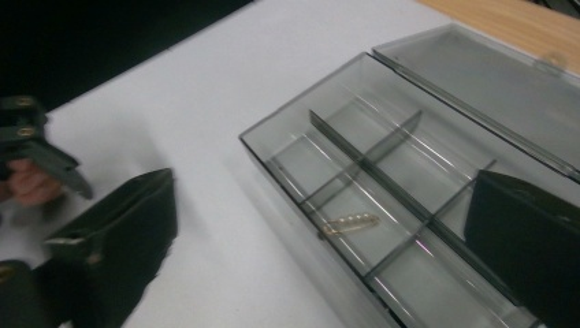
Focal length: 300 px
Question: I want to know how far the smoky divided box at (411,178) is from the camera. A rough figure will do. Write numbers in words.
Answer: nine inches

Question: How long would a straight line from point (391,93) to the small gold clasp at (350,222) be? A rough figure will do. Write numbers in words.
Answer: four inches

Question: Please compare point (234,286) and point (419,15) and say which is nearer to the camera.
Answer: point (234,286)

